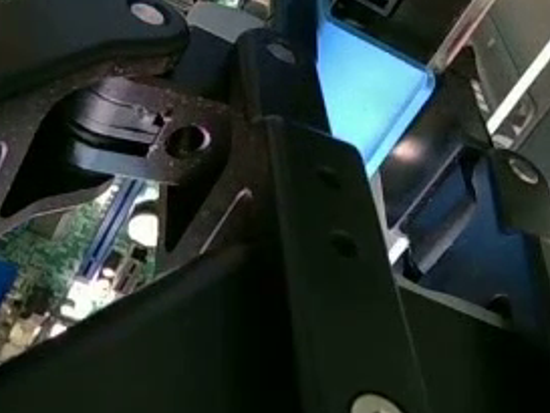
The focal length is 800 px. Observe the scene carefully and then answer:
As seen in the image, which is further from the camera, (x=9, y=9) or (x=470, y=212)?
(x=470, y=212)

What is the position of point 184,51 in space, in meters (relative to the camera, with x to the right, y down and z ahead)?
(-0.013, -0.022, 0.110)

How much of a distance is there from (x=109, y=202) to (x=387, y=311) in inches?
13.67

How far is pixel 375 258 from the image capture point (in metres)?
0.083

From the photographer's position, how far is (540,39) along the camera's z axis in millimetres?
196

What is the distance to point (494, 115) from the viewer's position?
20.2 cm

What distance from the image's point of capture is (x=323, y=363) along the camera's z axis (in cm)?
6.9

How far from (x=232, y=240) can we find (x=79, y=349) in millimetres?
28

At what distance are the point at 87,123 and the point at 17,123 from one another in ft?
0.048

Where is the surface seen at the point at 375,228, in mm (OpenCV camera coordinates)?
(11, 2, 87)

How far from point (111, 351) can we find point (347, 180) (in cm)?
3.4

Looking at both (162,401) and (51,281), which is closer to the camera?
(162,401)

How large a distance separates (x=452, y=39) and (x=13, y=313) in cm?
35.0

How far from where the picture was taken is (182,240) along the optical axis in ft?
0.353

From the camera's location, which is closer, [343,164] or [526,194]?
[343,164]

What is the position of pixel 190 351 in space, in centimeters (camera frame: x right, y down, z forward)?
(-0.7, 1.3, 7.3)

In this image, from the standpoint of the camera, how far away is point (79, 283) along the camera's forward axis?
44.1 cm

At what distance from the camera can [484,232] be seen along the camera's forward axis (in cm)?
11.5

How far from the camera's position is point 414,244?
0.441ft

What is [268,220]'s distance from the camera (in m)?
0.084

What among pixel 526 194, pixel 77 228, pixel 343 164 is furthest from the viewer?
pixel 77 228

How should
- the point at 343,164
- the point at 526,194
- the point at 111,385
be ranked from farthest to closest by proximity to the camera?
the point at 526,194 → the point at 343,164 → the point at 111,385
